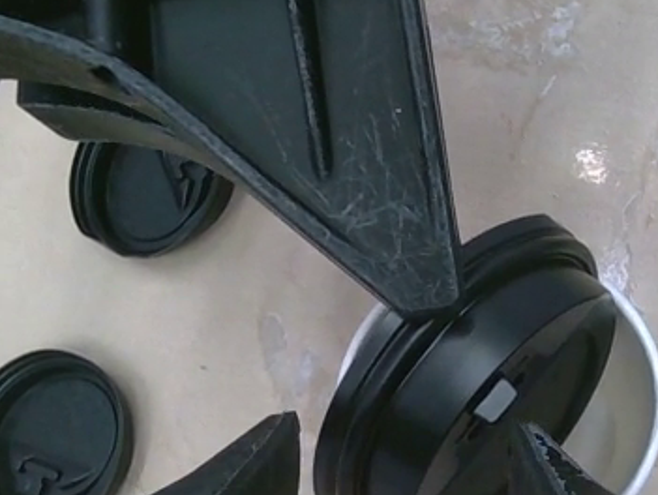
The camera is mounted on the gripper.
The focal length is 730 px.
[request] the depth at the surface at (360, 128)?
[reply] Depth: 14.5 cm.
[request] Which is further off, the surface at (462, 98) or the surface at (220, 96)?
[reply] The surface at (462, 98) is deeper.
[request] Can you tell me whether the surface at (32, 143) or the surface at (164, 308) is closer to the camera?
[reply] The surface at (164, 308) sits closer.
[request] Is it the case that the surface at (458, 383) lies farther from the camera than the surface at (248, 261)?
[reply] No.
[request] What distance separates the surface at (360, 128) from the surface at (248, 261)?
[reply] It comes to 22.2 cm.
